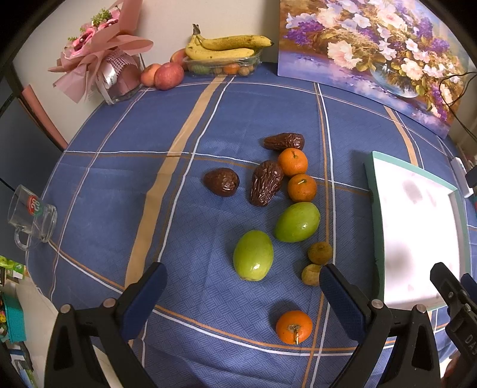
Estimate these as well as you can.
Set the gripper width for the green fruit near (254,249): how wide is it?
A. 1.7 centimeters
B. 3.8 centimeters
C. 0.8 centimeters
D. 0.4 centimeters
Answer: B. 3.8 centimeters
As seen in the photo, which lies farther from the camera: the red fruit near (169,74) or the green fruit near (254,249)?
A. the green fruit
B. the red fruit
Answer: B. the red fruit
